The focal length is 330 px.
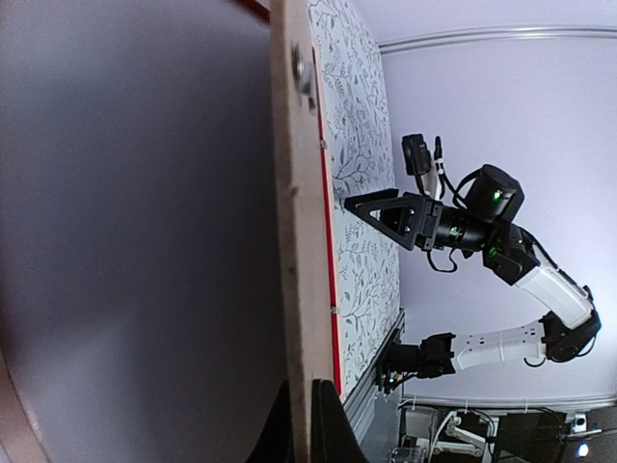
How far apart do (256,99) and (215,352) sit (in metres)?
0.20

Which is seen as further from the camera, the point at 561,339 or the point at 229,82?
the point at 561,339

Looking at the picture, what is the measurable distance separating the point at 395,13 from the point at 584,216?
0.69 meters

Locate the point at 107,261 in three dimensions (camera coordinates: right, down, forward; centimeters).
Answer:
(-9.5, 1.7, 13.8)

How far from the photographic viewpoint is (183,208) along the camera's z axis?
0.19 metres

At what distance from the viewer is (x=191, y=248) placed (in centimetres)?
19.1

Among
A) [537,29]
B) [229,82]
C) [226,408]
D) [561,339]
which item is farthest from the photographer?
[537,29]

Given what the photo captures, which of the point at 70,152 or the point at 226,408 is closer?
the point at 70,152

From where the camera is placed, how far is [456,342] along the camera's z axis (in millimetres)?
588

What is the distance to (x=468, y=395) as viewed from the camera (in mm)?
785

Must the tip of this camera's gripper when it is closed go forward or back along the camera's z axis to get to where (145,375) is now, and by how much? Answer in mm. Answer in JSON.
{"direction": "forward", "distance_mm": 53}

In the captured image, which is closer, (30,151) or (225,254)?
(30,151)

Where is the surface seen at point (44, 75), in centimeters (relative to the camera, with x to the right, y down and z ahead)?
(-11.8, -6.8, 10.5)

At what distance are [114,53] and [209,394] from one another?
21.2cm

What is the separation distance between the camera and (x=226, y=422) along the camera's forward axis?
0.20 m

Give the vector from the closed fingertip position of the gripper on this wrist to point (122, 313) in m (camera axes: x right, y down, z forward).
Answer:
(-0.091, -0.009, 0.048)

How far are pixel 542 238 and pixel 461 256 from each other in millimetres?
226

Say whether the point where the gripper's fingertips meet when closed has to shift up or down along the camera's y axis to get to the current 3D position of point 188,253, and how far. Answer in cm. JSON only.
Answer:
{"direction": "up", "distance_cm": 3.6}

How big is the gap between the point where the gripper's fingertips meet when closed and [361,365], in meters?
0.45

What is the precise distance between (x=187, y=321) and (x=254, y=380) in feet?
0.29

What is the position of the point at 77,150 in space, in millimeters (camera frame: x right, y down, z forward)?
(-106, -35, 125)

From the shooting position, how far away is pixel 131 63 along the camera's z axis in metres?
0.15

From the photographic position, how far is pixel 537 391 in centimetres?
69.0

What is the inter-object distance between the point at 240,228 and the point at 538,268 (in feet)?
1.39

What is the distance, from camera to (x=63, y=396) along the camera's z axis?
0.344 ft

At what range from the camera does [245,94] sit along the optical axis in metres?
0.24

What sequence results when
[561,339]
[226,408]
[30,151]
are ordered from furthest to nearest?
[561,339] → [226,408] → [30,151]
